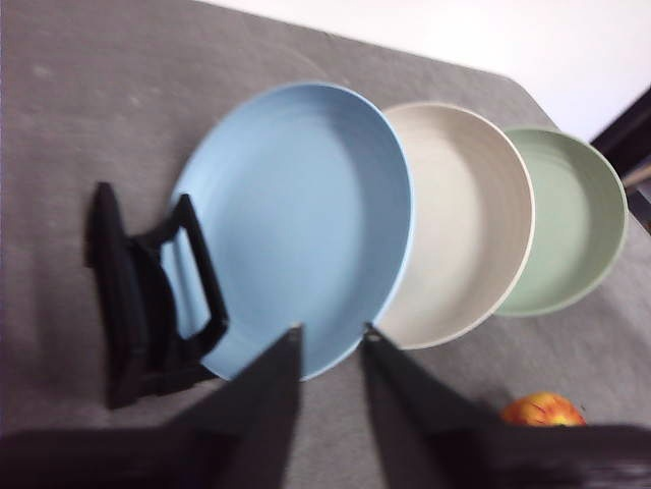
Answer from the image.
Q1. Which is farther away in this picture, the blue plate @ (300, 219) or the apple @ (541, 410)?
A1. the apple

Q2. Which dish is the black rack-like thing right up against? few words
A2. the blue one

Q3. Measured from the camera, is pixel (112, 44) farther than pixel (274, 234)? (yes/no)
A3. yes

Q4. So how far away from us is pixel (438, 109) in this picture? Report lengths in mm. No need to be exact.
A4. 370mm

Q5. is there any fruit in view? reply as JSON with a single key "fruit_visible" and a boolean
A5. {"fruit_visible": true}

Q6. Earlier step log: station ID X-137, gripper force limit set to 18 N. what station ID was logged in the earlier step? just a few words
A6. Station ID X-137

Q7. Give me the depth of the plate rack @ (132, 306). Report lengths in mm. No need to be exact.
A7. 251mm

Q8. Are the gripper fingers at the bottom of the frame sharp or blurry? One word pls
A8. Blurry

